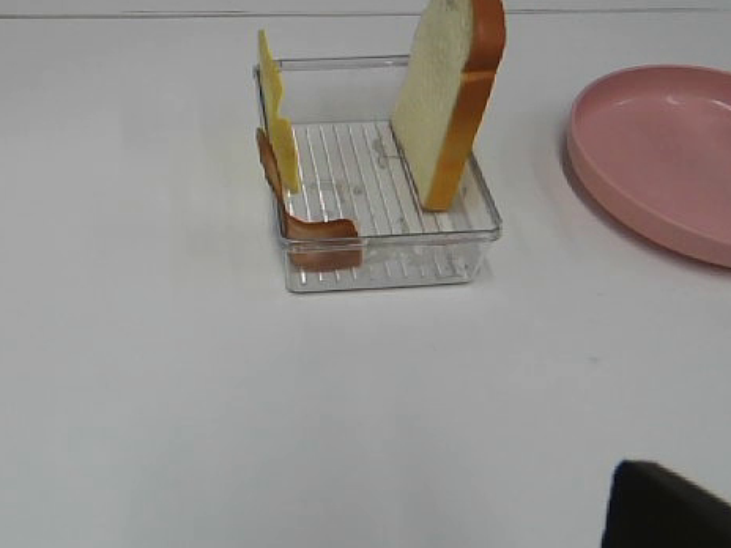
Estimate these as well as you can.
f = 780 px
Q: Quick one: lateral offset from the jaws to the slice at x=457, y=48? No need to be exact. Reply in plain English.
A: The left/right gap between the gripper fingers and the slice at x=457, y=48 measures 4 in right.
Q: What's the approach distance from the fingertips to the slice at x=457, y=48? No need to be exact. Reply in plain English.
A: To be level with the slice at x=457, y=48, the gripper must still advance 15 in.
